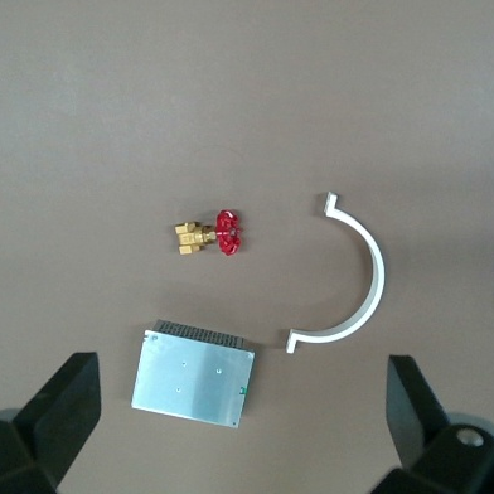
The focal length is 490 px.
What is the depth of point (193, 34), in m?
0.567
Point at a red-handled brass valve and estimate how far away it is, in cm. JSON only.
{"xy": [195, 236], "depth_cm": 56.7}
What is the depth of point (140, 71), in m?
0.570
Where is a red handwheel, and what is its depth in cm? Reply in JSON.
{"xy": [226, 229], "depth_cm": 54.9}
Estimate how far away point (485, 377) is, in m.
0.620
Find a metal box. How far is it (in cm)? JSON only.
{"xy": [192, 377], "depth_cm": 57.2}
